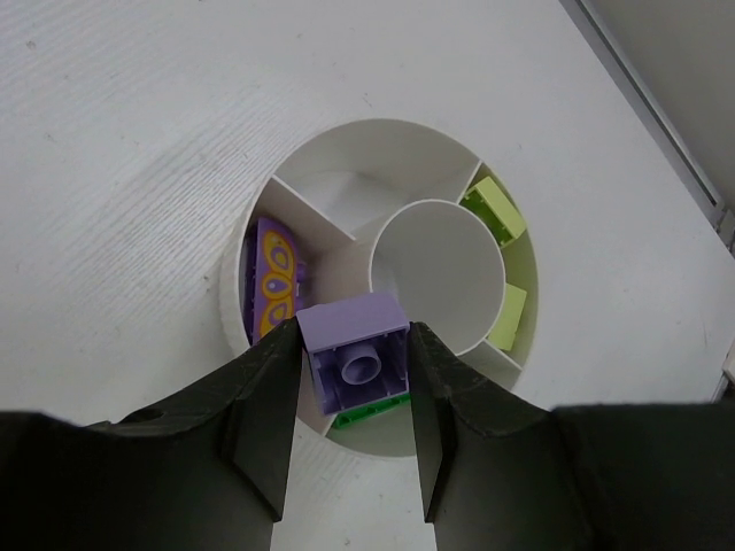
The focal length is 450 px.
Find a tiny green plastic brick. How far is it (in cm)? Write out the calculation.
Position in the image: (513, 293)
Edge pixels: (498, 347), (518, 288)
Apparent size = √((518 − 498)² + (347 − 288)²) = 62 px
Actual size ≈ 3.1 cm
Distance from the camera = focal length × actual size ÷ apparent size = 450 × 3.1 ÷ 62 = 22.5 cm
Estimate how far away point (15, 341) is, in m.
0.212
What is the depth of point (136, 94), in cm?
24.2
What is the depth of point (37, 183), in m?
0.220
